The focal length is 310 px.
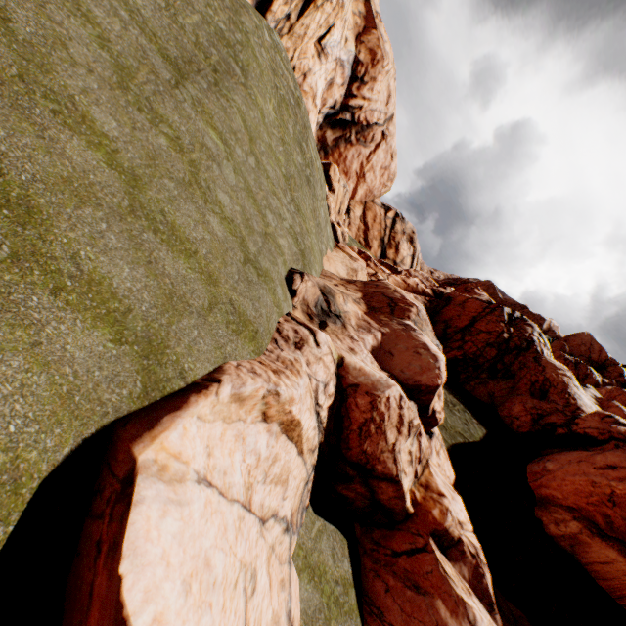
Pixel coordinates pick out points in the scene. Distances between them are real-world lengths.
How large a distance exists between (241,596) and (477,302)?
40.0m

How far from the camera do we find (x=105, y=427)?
5406 millimetres

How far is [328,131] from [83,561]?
53515 millimetres

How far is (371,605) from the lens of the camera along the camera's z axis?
36.3ft

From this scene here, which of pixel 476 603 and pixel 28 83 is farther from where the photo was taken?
pixel 476 603

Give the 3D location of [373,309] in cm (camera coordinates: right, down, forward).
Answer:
(373, -21, 1941)

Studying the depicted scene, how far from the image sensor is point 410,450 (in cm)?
1384

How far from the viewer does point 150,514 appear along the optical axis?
178 inches

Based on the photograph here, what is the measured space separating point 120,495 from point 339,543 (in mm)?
10274

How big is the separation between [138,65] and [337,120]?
43005mm

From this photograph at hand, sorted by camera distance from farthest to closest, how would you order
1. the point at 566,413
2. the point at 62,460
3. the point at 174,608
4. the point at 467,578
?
the point at 566,413, the point at 467,578, the point at 62,460, the point at 174,608

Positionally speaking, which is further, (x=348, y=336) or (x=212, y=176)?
(x=348, y=336)

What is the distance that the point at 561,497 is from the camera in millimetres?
19734

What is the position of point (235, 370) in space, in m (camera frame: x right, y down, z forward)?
(-2.03, 1.49, 8.16)

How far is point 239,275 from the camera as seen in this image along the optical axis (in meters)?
10.6

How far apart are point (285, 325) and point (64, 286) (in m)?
7.70

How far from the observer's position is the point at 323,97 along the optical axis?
40.0 meters

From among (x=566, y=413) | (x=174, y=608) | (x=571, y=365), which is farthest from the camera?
(x=571, y=365)

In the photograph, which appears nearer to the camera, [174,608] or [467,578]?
[174,608]

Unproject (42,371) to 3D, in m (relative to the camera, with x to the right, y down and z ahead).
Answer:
(-4.16, 0.89, 4.81)

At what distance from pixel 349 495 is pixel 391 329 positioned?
8.73 meters

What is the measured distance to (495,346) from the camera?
3444 cm

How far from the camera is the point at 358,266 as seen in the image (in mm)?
29969
